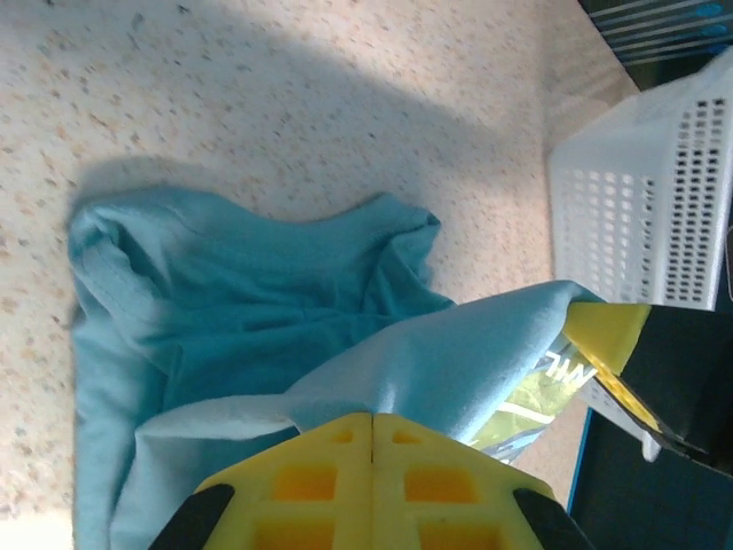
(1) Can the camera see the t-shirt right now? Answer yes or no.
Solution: yes
